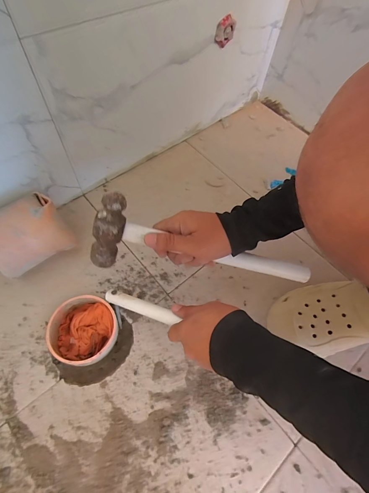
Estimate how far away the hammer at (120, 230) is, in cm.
38.6
